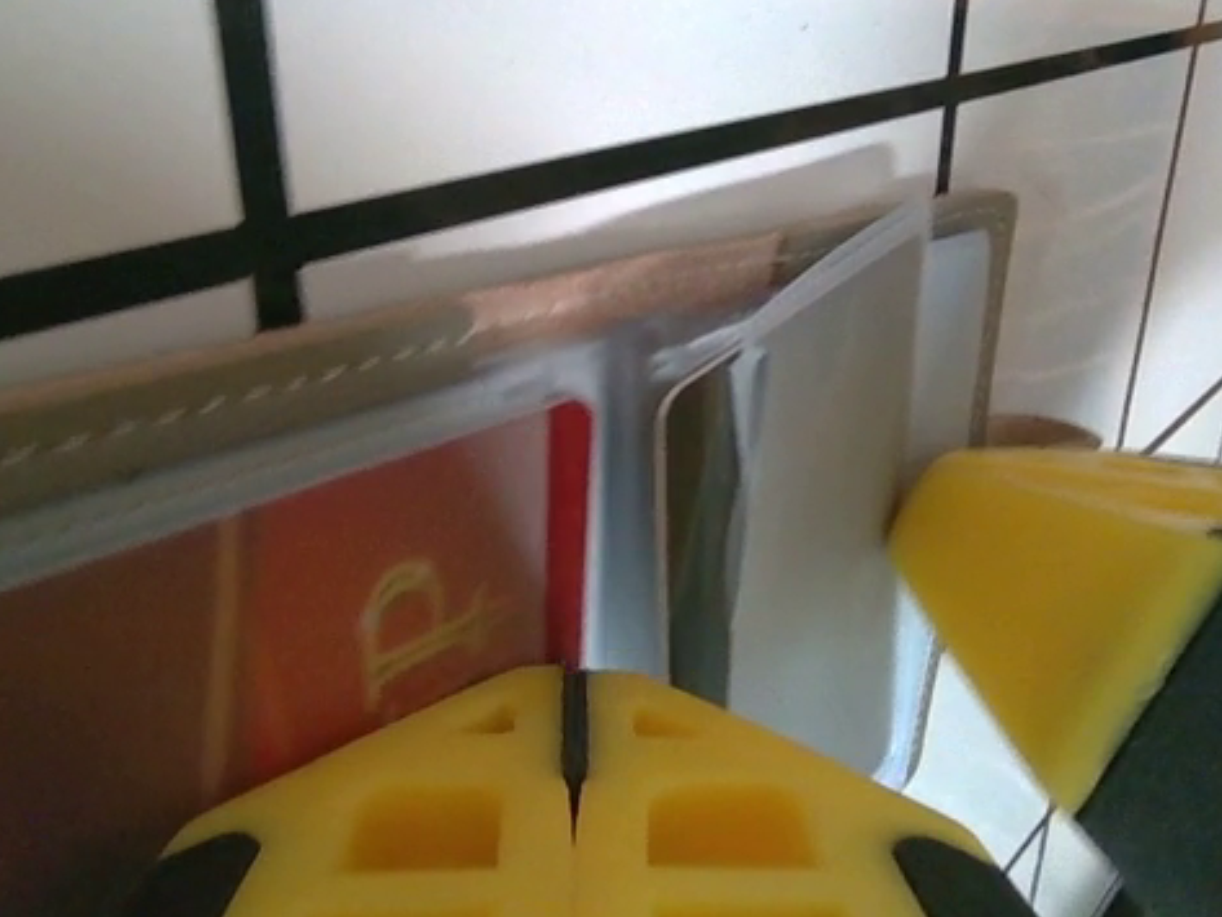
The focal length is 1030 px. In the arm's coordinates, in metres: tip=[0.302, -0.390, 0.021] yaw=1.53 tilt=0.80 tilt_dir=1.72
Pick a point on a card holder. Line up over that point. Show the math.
Card holder: pixel (58, 613)
Where the gripper would land: (500, 672)
Offset right in the picture ≈ -0.041 m
Offset up in the picture ≈ 0.028 m
Picture right, in the arm's axes = (cos(yaw), sin(yaw)) = (cos(1.53), sin(1.53)) = (0.041, 0.999)
Picture up, in the arm's axes = (-sin(yaw), cos(yaw)) = (-0.999, 0.041)
Move = offset right * picture right + offset up * picture up = -0.041 * (0.041, 0.999) + 0.028 * (-0.999, 0.041) = (-0.030, -0.040) m
New position = tip + move = (0.302, -0.390) + (-0.030, -0.040) = (0.272, -0.430) m
Length of the move = sqrt((-0.030)^2 + (-0.040)^2) = 0.050 m
Lined up before the move (within 0.02 m)? 0.050 >= 0.02, so no
